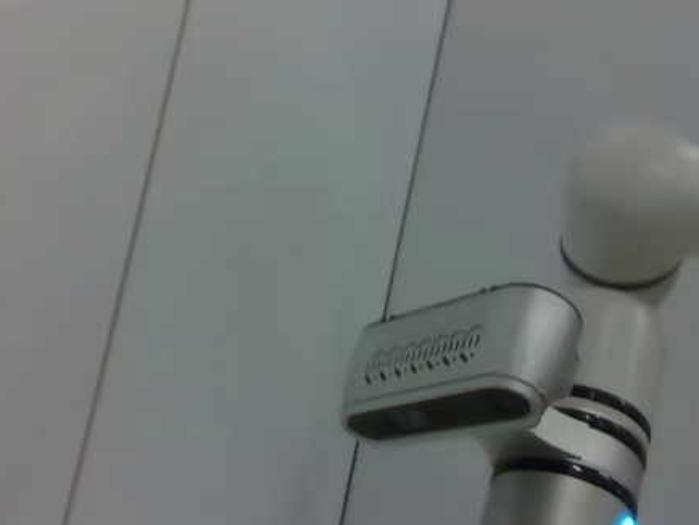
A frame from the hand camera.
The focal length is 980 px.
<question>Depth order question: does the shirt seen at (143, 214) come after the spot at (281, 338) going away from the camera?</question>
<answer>I'd need a view that shows the shirt, and this one doesn't.</answer>
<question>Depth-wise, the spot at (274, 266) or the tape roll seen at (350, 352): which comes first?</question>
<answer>I can't find the tape roll in this picture.</answer>
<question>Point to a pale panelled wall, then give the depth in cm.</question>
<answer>(57, 245), 56 cm</answer>
